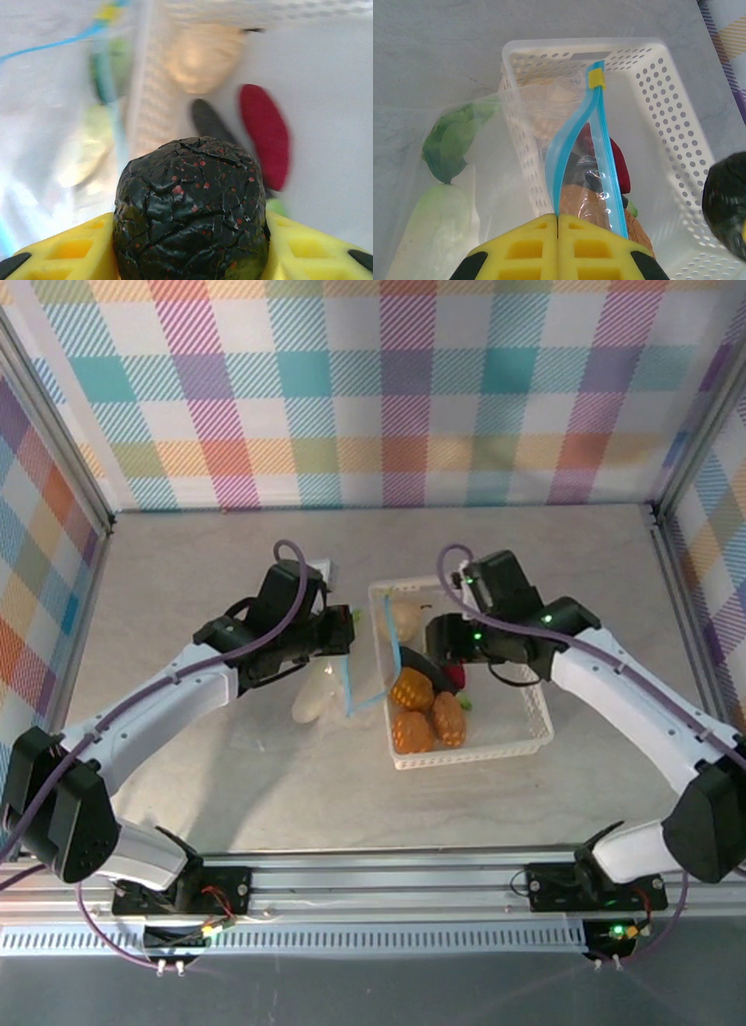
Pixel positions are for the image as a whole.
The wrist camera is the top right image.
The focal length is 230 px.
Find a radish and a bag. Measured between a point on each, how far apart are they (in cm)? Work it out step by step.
Radish: at (437, 228), depth ≈ 23.1 cm
Bag: at (507, 146), depth ≈ 28.0 cm
Offset in the image plane ≈ 10.2 cm
Depth offset = 28.0 - 23.1 = 4.9 cm
Distance = sqrt(offset in the image plane^2 + depth offset^2) = sqrt(10.2^2 + 4.9^2) = 11.3 cm
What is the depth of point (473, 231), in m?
0.244
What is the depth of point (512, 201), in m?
0.268
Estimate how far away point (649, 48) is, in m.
0.345
